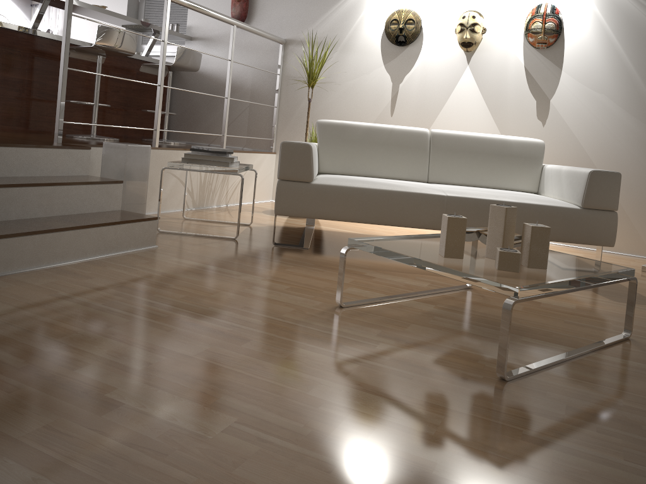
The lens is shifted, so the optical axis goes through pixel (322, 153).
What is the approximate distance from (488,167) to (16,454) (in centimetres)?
298

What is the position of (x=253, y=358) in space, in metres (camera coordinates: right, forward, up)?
(-0.18, 1.47, -0.55)

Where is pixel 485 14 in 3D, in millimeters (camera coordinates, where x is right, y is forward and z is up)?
(1260, 4284, 1078)

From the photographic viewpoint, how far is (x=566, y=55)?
4.02 meters

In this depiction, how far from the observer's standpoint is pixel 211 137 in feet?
17.8

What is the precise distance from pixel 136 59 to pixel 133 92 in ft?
1.03

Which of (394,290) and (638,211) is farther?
(638,211)

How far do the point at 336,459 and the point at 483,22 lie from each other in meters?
3.78

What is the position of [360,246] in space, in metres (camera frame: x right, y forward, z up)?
(0.13, 1.97, -0.33)

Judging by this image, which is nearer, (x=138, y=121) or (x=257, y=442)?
(x=257, y=442)

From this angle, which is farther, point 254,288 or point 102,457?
point 254,288

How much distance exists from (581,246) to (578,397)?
2801 millimetres

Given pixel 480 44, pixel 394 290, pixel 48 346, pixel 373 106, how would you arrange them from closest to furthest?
pixel 48 346, pixel 394 290, pixel 480 44, pixel 373 106

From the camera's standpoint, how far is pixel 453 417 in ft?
4.09

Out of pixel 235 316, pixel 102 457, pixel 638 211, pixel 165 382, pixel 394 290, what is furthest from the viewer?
pixel 638 211

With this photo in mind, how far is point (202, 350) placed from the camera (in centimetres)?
150

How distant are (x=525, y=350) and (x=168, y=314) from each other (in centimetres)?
113

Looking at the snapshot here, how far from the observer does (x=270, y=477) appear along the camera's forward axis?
3.17 feet

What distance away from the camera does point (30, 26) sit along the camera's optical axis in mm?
4277

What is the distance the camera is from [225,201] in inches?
176

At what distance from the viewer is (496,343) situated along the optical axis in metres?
1.77

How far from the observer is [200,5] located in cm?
399

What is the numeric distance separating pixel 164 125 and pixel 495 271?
391cm
